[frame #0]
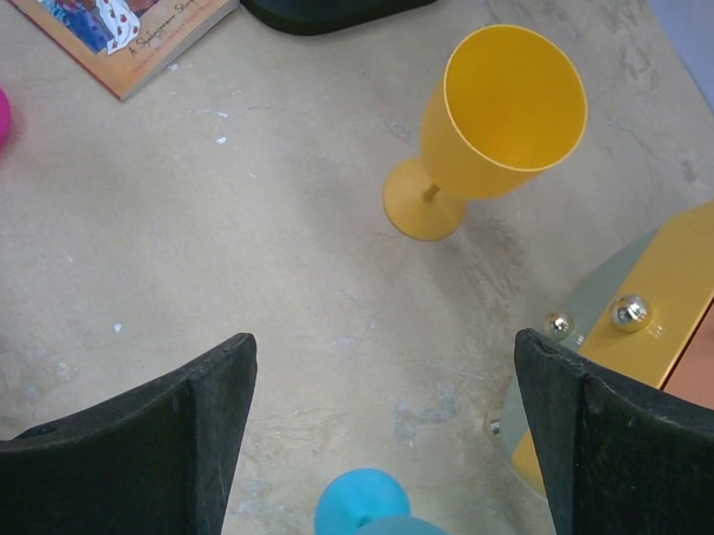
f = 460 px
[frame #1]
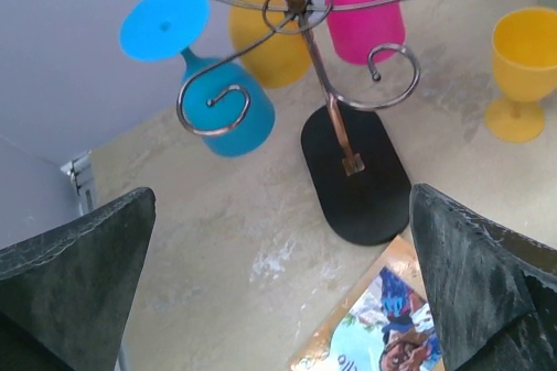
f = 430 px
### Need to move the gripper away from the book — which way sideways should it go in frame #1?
left

